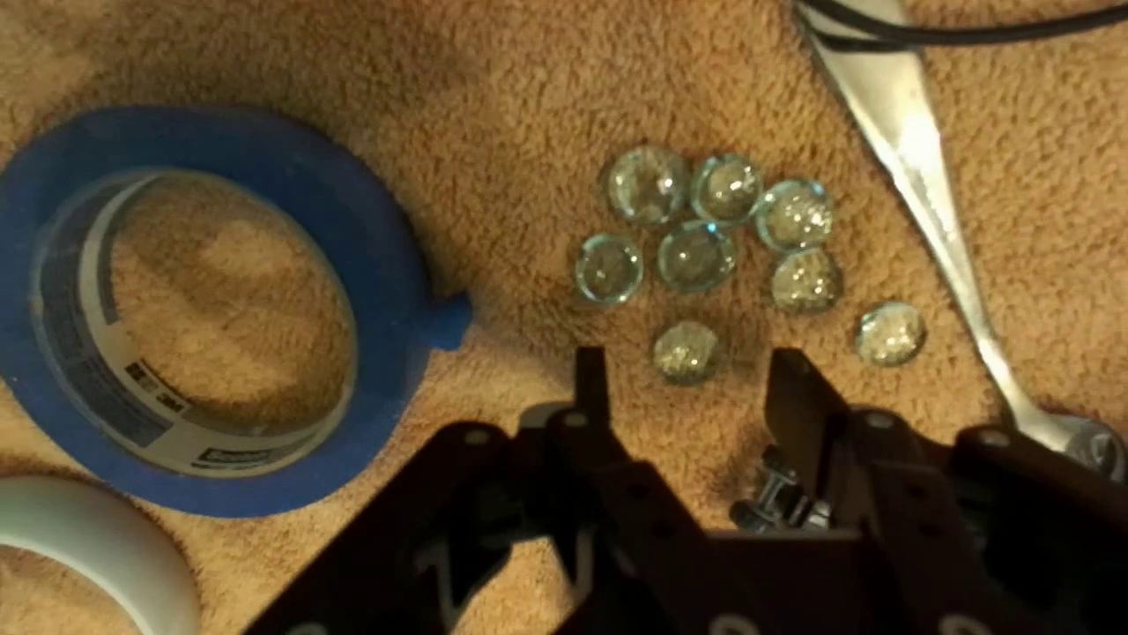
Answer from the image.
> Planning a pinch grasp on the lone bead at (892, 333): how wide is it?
1.8 cm
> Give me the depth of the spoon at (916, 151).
15.9 cm
